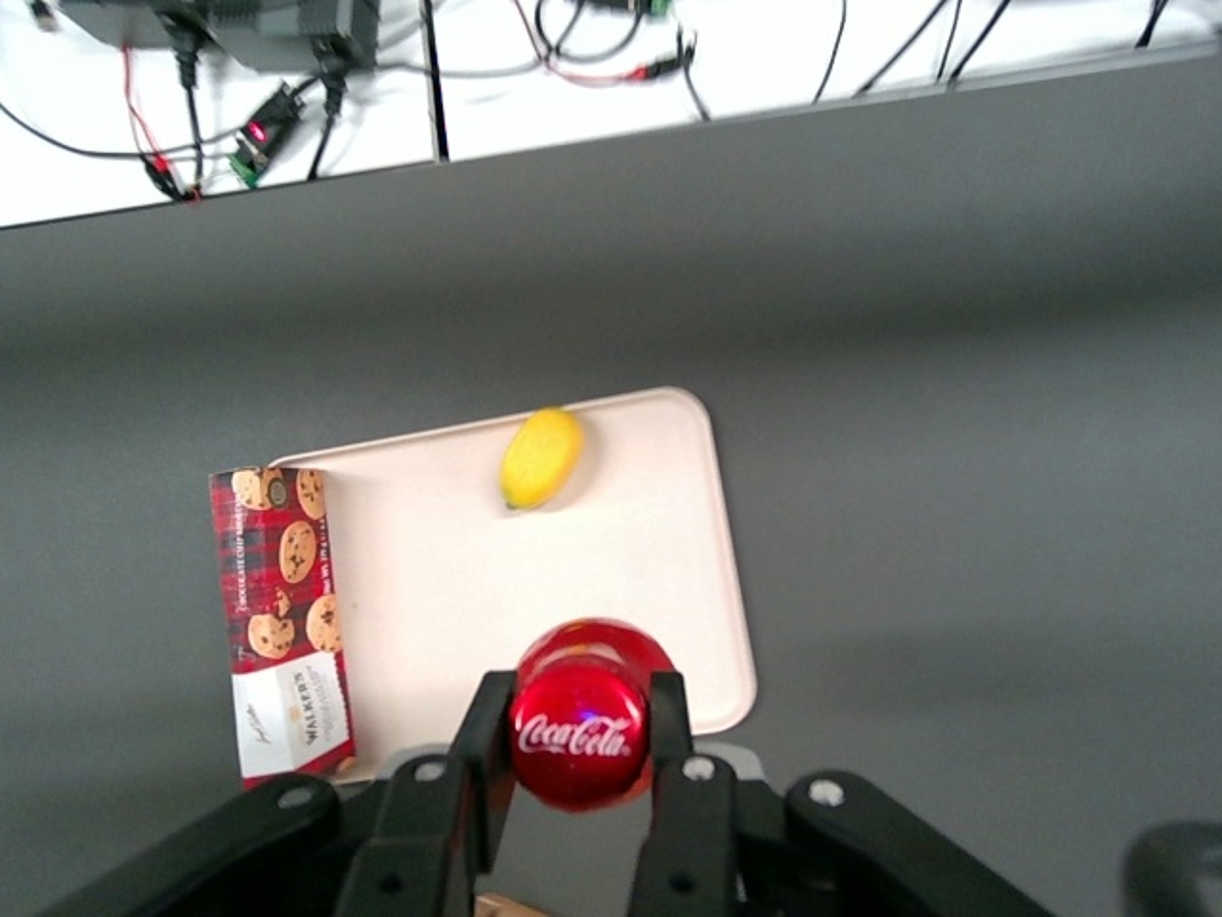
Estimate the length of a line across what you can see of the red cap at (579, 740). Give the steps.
Physical size ≈ 2.7 cm
Edge pixels: (579, 656), (579, 810)
Size in pixels = 810 - 656 = 154 px
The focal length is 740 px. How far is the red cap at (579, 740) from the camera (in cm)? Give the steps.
Distance from the camera = focal length × physical size / size in pixels = 740 × 2.7 / 154 = 13.0 cm
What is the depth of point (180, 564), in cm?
61.0
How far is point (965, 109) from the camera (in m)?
0.577
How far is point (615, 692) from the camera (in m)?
0.130
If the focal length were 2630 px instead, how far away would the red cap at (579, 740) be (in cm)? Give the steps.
Distance from the camera = focal length × physical size / size in pixels = 2630 × 2.7 / 154 = 46.1 cm
